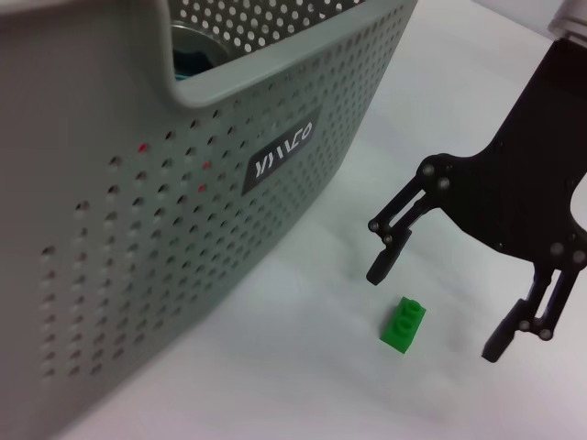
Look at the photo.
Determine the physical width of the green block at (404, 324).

1.5 cm.

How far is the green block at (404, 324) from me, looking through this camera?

30.9 cm.

